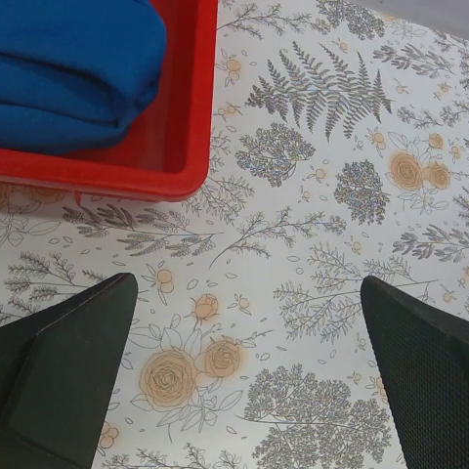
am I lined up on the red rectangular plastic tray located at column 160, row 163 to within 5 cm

Nope.

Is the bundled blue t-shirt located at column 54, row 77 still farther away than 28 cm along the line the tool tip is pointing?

Nope.

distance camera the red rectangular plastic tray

29.3 cm.

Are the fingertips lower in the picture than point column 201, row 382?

Nope.

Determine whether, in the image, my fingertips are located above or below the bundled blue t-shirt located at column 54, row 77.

Below.

